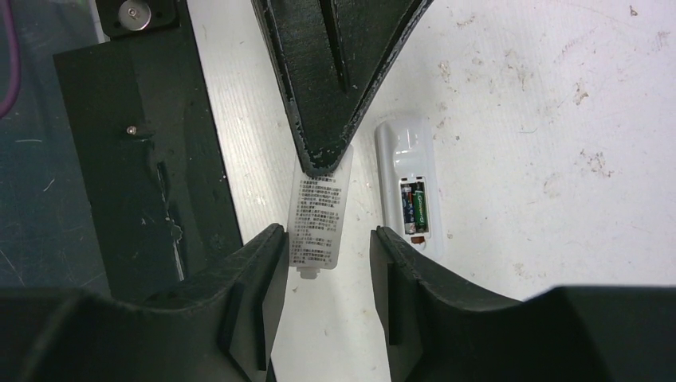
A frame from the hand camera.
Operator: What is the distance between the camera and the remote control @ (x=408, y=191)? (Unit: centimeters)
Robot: 31.2
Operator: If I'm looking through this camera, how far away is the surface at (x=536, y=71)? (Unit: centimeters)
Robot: 33.3
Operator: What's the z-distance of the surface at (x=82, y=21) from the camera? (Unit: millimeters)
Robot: 326
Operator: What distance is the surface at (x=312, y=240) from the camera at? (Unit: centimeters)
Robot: 15.0
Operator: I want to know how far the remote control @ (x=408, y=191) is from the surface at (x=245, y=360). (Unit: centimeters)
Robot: 25.1
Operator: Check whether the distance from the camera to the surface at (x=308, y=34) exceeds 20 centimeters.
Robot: Nope
